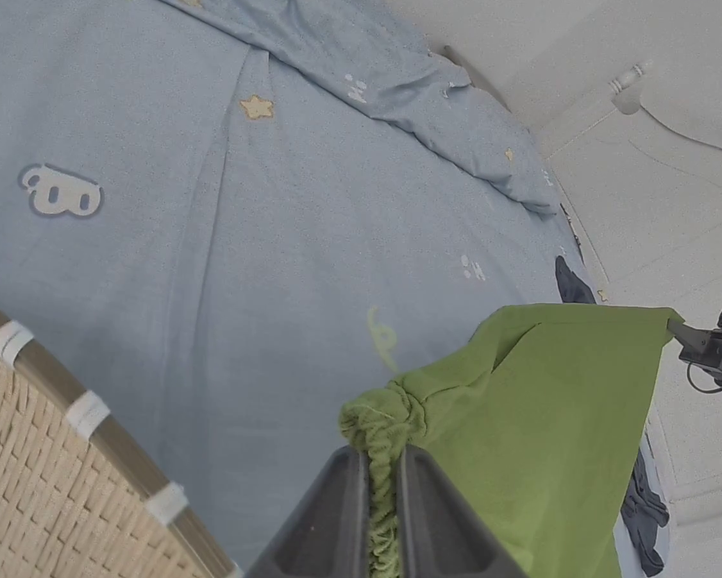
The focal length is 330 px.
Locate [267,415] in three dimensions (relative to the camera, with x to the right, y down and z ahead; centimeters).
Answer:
(-5.2, 7.0, 17.6)

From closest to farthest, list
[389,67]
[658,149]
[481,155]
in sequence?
[389,67], [481,155], [658,149]

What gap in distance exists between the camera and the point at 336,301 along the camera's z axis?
0.796 ft

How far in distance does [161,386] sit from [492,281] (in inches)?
15.36

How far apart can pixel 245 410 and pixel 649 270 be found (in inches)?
42.79

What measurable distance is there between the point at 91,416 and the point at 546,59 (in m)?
1.860

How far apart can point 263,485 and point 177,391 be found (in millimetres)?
65

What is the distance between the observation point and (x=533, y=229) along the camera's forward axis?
669 millimetres

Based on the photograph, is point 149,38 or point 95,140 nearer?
point 95,140

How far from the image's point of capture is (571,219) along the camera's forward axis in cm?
99.9

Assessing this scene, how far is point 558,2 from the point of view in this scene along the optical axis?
40.38 inches

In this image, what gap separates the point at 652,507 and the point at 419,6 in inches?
69.95

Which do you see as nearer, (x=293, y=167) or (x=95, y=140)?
(x=95, y=140)

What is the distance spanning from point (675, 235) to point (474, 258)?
0.816m

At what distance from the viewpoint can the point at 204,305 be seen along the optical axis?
0.181 metres

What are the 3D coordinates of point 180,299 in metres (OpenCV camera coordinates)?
(-0.101, 0.006, 0.174)

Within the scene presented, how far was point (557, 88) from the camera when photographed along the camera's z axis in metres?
1.158

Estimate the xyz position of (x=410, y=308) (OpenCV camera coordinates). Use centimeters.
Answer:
(4.3, 1.7, 29.2)

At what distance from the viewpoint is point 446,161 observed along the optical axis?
514 mm

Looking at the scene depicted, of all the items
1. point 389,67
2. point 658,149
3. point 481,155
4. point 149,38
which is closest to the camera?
point 149,38

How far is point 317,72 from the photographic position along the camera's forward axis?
36.0 cm

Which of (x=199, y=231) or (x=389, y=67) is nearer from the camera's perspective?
(x=199, y=231)

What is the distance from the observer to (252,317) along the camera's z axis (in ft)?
0.647
